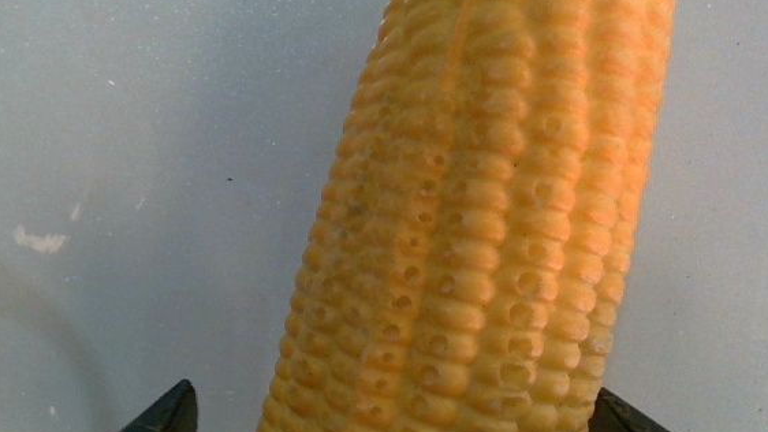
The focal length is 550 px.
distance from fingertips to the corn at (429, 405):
0.033m.
